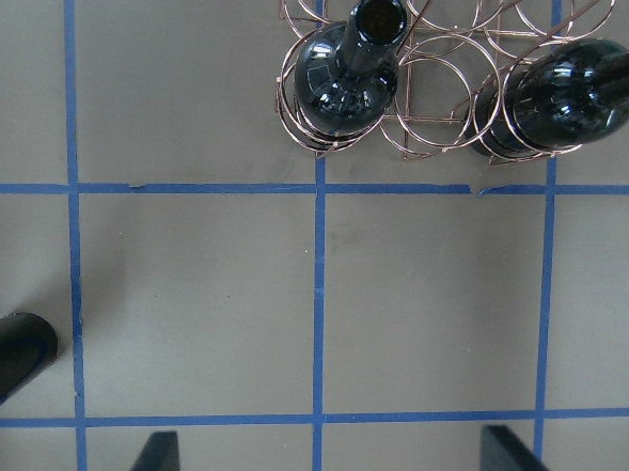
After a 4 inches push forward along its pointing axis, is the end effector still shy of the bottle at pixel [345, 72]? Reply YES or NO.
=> YES.
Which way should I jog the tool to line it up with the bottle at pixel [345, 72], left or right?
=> Right.
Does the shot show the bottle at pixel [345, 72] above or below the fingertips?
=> Above.
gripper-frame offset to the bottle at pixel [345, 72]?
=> 0.8 inches right, 6.2 inches up, 6.0 inches forward.
